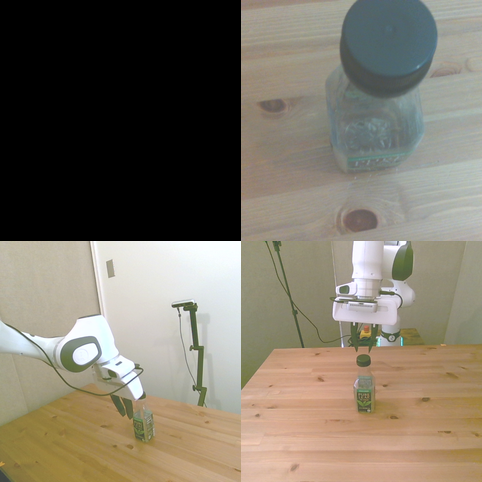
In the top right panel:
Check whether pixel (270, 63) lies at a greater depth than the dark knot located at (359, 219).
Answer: yep
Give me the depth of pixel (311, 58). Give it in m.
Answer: 0.32 meters or so.
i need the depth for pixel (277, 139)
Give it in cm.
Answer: It's roughly 30 centimeters from the lens.
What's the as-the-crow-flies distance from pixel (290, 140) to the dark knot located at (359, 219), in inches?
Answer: Somewhere around 4 inches.
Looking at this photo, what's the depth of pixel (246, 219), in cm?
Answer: 27 centimeters.
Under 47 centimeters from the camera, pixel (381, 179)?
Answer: yep
